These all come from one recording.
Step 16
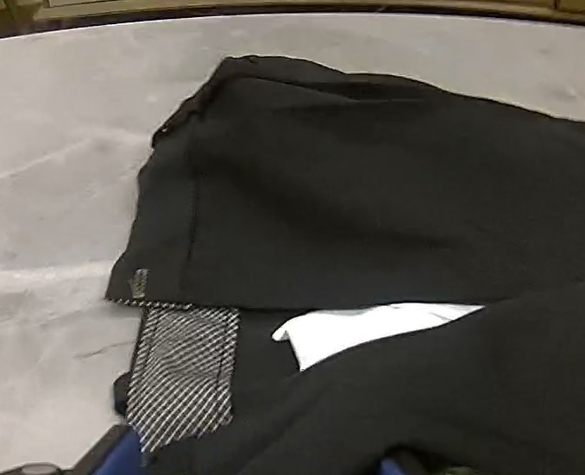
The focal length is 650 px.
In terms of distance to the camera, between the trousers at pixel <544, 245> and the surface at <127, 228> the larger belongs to the surface at <127, 228>.
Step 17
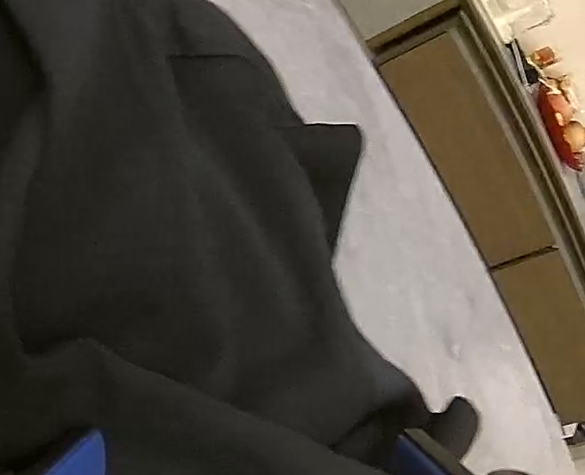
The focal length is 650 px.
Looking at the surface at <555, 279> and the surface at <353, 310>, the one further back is the surface at <555, 279>.
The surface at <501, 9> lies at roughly 1398 mm from the camera.
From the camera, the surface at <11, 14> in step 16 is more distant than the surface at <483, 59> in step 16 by 1122 mm.
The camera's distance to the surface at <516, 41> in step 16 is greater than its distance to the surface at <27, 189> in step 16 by 177 mm.
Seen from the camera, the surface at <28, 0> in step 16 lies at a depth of 1682 mm.
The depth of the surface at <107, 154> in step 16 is 403 mm.
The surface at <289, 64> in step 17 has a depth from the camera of 422 mm.
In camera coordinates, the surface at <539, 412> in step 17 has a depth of 623 mm.
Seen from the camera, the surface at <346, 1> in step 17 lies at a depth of 1395 mm.
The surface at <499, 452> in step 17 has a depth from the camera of 502 mm.
